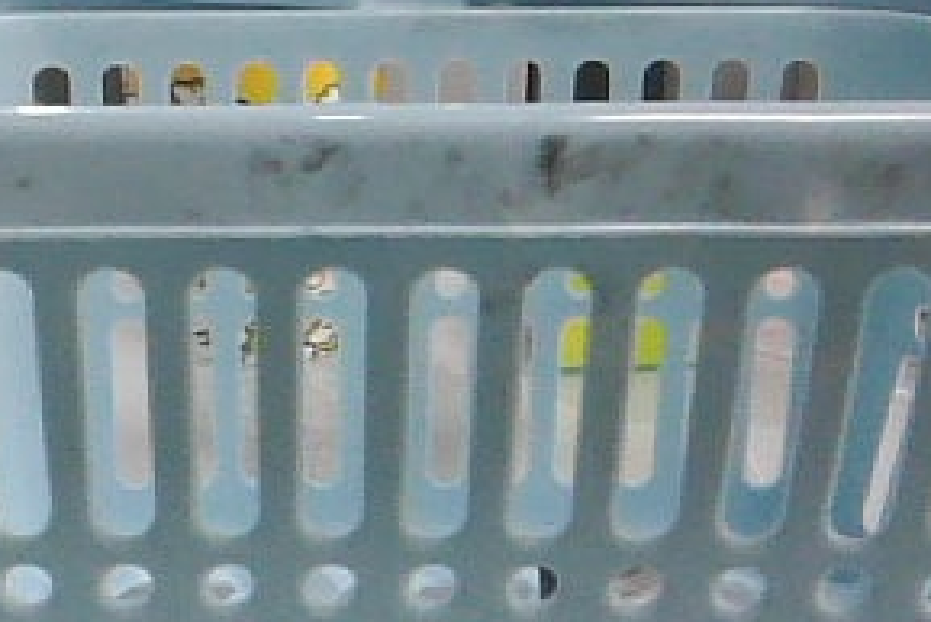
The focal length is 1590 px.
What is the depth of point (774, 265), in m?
0.265
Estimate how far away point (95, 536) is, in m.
0.293
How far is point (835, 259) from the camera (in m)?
0.266
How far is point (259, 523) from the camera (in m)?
0.291
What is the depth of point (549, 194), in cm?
24.1
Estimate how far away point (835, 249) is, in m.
0.265
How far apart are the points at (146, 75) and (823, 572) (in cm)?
24.5
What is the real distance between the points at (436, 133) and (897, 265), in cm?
8.6
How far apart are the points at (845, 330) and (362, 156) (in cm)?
9.2
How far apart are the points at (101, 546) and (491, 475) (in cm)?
7.3
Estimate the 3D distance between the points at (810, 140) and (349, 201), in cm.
7.0
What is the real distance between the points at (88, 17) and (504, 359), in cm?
22.5
